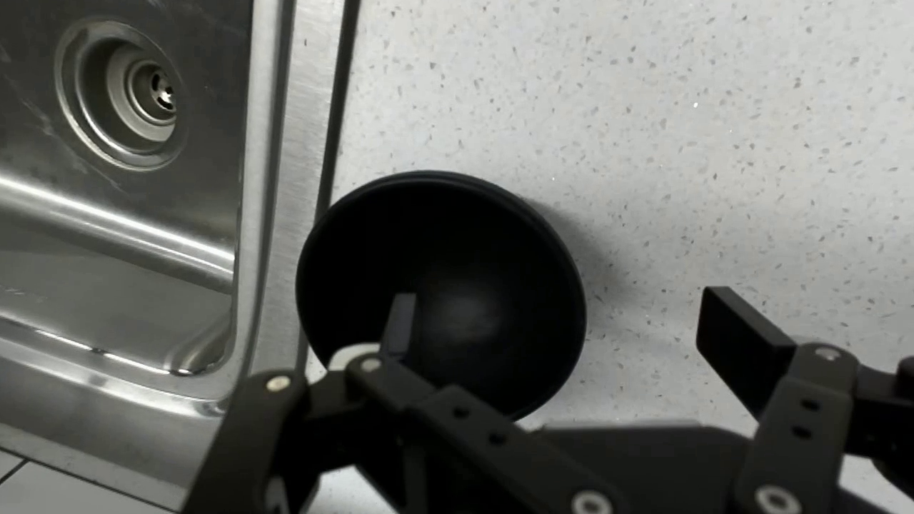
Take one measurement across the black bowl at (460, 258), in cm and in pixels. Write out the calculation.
Physical span: about 12.3 cm
Edge pixels: (305, 244), (585, 324)
Span in pixels = sqrt((585 - 305)^2 + (324 - 244)^2) = 291 px
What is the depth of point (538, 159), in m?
0.254
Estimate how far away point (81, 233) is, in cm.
44.4
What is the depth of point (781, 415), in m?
0.089
